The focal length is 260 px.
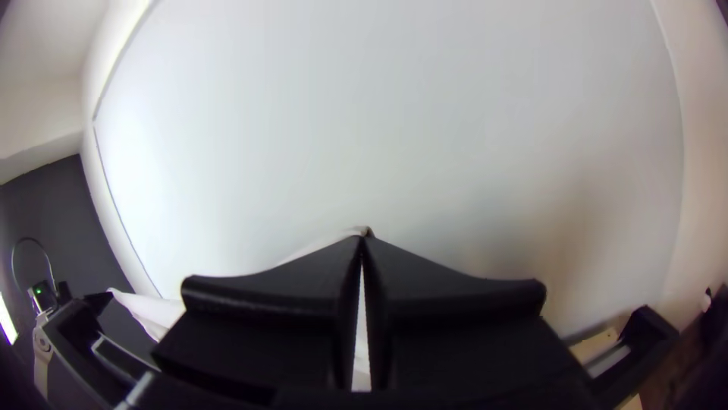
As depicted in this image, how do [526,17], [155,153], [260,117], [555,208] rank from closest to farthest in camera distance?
[526,17] → [555,208] → [260,117] → [155,153]

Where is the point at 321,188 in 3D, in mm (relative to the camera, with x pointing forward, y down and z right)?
(429, 25, -67)

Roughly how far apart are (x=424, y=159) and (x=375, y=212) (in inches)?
4.53

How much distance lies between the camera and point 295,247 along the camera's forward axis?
1.578 feet

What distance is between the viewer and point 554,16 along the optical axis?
10.00 inches

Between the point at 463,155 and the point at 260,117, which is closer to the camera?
the point at 463,155

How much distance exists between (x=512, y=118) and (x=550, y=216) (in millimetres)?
176

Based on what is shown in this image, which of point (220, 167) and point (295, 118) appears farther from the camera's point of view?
point (220, 167)

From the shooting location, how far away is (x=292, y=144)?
1.391ft

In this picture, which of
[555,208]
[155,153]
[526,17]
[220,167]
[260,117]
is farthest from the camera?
[155,153]

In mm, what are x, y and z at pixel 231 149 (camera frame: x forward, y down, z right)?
(462, -46, -255)

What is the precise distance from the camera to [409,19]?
320mm

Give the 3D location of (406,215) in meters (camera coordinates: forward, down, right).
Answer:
(0.403, 0.066, 0.069)

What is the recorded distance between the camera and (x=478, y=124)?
1.109 feet

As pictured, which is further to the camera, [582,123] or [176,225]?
[176,225]

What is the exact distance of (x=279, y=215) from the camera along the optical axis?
47.0cm

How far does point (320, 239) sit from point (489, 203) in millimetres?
296

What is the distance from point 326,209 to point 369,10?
32.8cm

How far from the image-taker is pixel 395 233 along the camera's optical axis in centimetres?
41.6

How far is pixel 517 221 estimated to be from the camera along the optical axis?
358 millimetres

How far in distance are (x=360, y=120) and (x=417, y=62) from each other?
0.392ft

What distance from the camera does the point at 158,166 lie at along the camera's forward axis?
0.55 m

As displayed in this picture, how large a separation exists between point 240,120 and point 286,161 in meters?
0.12
